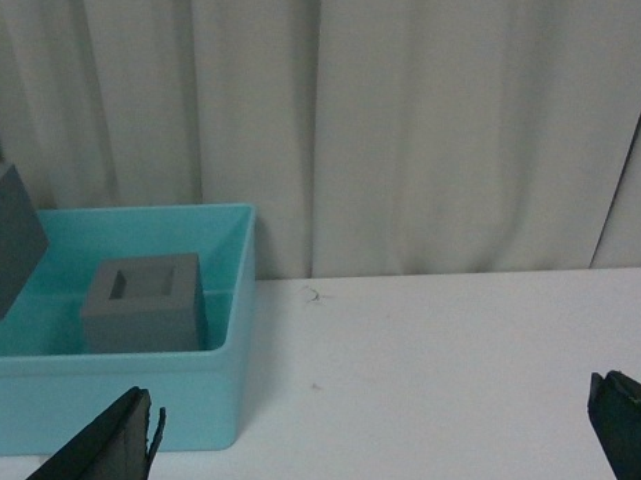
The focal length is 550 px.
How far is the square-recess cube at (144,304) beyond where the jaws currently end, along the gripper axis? 28.7 centimeters from the fingertips.
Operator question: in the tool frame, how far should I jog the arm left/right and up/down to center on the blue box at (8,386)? In the gripper frame, pointing the fingers straight at the blue box at (8,386) calls for a shift of 20.9 centimeters to the left and 18.3 centimeters down.
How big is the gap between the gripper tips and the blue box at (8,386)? The fingertips are 34.3 centimeters from the blue box at (8,386).
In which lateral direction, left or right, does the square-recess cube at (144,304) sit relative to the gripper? Should be left.
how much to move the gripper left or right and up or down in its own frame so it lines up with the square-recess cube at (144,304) The in-plane displacement from the gripper axis to the square-recess cube at (144,304) amounts to 13.8 centimeters to the left and 17.3 centimeters down.
